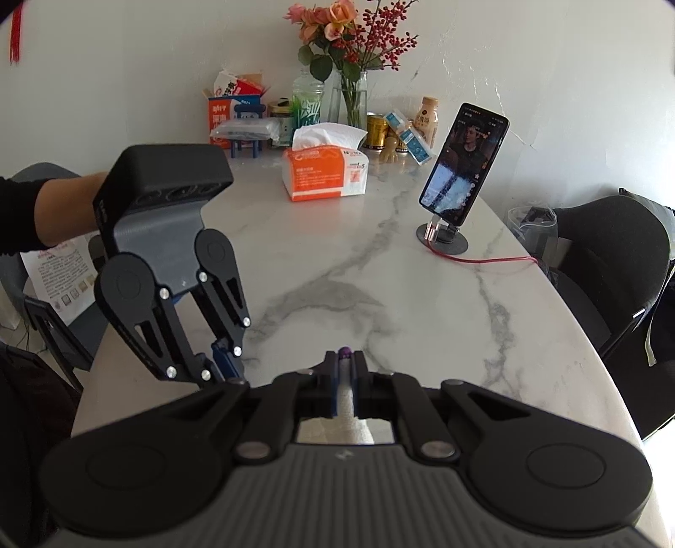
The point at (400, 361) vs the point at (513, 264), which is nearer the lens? Closer: the point at (400, 361)
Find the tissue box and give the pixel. (325, 173)
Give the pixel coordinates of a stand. (455, 243)
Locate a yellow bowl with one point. The camera can't see the yellow bowl from here.
